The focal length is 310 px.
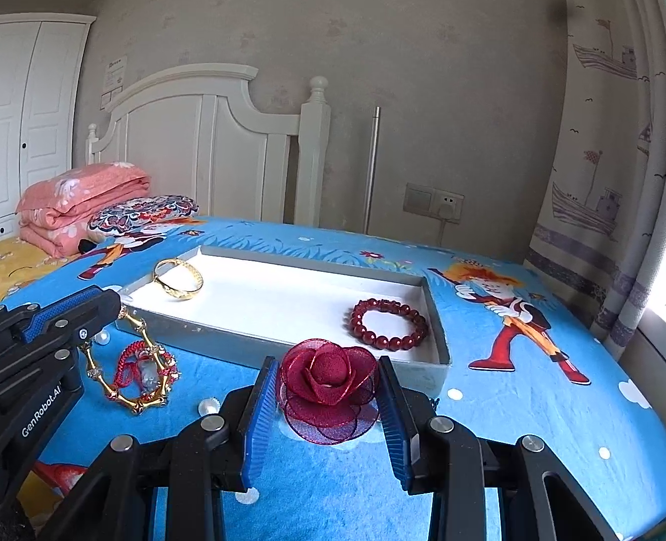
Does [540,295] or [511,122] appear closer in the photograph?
[540,295]

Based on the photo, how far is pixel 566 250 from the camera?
0.493 meters

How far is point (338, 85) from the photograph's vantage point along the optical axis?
2.794 feet

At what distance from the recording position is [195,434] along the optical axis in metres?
0.067

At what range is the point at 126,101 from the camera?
110.9cm

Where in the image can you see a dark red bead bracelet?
(389, 345)

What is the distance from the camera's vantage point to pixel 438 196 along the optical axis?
85.5 cm

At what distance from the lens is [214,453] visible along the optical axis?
0.212ft

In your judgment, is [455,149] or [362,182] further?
[362,182]

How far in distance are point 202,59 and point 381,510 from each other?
4.713 feet

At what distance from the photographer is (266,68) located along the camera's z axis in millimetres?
908

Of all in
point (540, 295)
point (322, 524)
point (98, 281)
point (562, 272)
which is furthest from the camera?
point (562, 272)

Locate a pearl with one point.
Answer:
[210,405]

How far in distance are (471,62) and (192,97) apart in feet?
3.269

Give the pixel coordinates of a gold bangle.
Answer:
(187,296)

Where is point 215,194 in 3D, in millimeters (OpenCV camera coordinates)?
(-438, -289, 1073)

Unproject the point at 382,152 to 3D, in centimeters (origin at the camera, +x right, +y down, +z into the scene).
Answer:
(14.9, -35.7, 87.4)

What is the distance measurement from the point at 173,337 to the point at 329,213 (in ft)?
2.658

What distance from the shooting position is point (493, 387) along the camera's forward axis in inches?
8.64

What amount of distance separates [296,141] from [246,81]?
0.318 metres

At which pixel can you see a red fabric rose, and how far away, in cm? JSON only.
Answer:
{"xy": [330, 390], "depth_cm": 10.3}
